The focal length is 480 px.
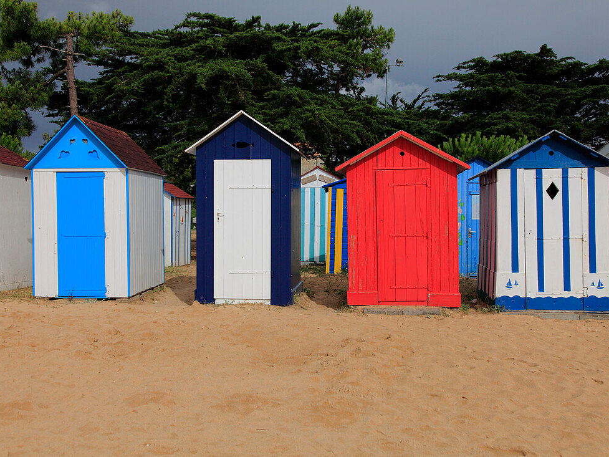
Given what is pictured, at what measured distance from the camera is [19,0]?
19.4 metres

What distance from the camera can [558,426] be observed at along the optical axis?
3926 mm

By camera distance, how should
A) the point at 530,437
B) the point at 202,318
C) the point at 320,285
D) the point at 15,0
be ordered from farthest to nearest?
1. the point at 15,0
2. the point at 320,285
3. the point at 202,318
4. the point at 530,437

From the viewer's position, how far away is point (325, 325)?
7257mm

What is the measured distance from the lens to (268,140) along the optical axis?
857cm

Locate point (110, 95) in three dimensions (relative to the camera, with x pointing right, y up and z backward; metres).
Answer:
(-7.95, 5.43, -19.36)

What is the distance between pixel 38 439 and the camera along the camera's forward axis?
360cm

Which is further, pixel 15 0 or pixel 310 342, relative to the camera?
pixel 15 0

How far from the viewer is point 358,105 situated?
20709 millimetres

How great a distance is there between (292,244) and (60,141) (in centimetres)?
490

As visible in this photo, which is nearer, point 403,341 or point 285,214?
point 403,341

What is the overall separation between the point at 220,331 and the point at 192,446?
11.2ft

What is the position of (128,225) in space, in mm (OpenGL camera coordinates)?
(-3352, 59, -9034)

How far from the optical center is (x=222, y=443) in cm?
359

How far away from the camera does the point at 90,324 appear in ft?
23.5

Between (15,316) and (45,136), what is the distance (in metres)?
17.2

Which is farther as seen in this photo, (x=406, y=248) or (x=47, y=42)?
(x=47, y=42)

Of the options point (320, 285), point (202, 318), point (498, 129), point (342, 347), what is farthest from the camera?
point (498, 129)

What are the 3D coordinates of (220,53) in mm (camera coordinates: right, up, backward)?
(-3540, 7423, -20112)

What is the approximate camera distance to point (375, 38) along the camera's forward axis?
2206 centimetres

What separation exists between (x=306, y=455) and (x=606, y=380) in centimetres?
353

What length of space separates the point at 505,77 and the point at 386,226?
74.5ft

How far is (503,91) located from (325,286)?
19.7 metres
